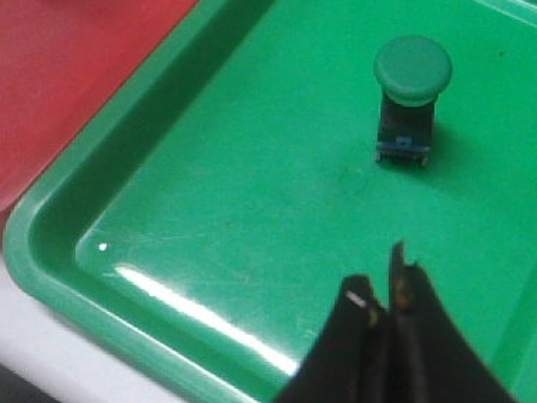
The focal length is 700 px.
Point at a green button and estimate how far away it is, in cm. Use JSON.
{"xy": [413, 67], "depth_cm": 33.9}
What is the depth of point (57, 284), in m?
0.328
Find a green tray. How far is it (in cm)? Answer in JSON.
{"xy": [195, 231], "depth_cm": 37.0}
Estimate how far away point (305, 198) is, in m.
0.383
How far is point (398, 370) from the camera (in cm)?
9.0
